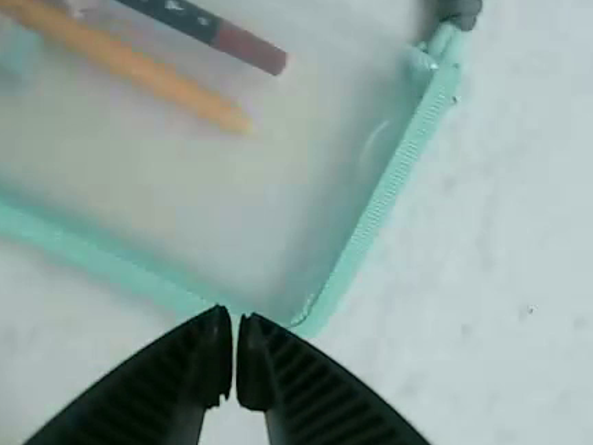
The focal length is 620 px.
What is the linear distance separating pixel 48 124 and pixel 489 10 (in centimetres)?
18.5

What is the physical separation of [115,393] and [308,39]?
0.18 meters

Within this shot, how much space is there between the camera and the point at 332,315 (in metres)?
0.26

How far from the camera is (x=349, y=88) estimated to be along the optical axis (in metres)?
0.26

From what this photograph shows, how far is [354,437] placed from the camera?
95mm

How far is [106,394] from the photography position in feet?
0.34

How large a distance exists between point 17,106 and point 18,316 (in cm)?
8.1

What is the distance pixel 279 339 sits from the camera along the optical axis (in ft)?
0.41

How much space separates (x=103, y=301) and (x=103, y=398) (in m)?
0.14

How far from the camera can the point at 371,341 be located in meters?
0.26

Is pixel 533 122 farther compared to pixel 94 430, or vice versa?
pixel 533 122

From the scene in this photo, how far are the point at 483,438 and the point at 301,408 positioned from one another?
193 millimetres

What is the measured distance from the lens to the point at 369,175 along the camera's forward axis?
25.8 cm

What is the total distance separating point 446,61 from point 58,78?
6.16 inches

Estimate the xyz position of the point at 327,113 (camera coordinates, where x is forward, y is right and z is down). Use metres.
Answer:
(0.254, 0.012, -0.044)

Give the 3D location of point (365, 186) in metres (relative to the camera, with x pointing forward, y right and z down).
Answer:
(0.257, 0.029, -0.015)

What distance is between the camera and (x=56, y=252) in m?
0.24

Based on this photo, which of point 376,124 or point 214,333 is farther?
point 376,124

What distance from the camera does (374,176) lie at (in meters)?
0.26

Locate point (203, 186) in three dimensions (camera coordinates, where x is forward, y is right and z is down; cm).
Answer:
(24.7, -3.7, -1.5)

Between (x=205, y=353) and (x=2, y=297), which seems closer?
(x=205, y=353)
